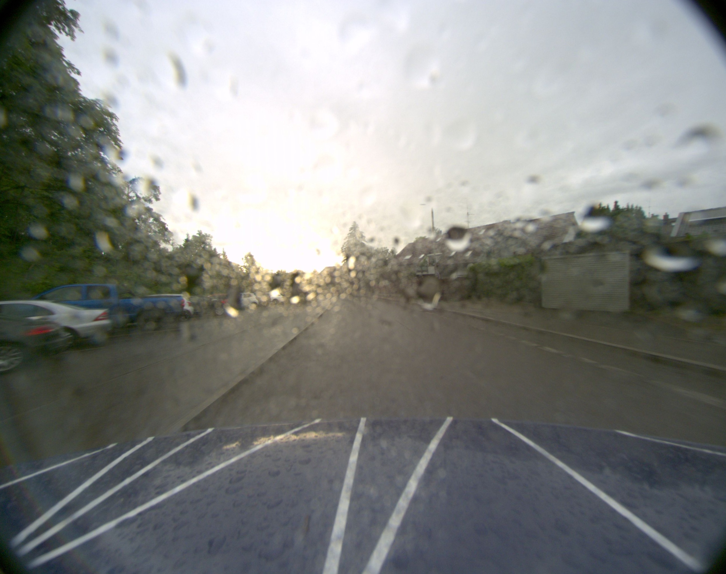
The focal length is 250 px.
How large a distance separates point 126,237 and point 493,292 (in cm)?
3704

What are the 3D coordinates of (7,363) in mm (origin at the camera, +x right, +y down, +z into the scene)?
(-7056, 1455, 5035)

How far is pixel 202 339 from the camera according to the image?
8.98m

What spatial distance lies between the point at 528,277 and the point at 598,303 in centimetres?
485

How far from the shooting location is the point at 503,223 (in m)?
29.9

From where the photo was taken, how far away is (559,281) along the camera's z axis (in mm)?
10754

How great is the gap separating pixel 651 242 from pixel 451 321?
276 inches

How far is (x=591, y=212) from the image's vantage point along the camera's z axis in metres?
15.7

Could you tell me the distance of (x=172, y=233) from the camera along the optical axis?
107 ft

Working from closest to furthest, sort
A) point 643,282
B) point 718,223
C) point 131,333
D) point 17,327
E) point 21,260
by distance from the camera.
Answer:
point 17,327 < point 643,282 < point 131,333 < point 21,260 < point 718,223

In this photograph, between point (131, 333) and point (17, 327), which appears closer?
point (17, 327)

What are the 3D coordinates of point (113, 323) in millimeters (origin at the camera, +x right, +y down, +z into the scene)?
(-9449, 1258, 9608)

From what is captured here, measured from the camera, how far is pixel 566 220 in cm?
2367

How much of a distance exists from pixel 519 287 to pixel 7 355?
19448 millimetres

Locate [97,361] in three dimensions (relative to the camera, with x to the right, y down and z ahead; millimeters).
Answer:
(-6628, 1784, 6320)

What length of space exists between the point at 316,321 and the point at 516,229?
24.2 metres

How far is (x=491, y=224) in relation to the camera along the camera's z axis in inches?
1231

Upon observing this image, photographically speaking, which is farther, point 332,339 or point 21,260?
point 21,260

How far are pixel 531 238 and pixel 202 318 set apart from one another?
2836cm

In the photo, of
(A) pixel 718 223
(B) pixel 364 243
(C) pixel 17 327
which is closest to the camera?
(C) pixel 17 327

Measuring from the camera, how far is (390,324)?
36.0 feet

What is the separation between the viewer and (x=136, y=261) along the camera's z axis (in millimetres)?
30105

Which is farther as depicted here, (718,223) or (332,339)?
(718,223)
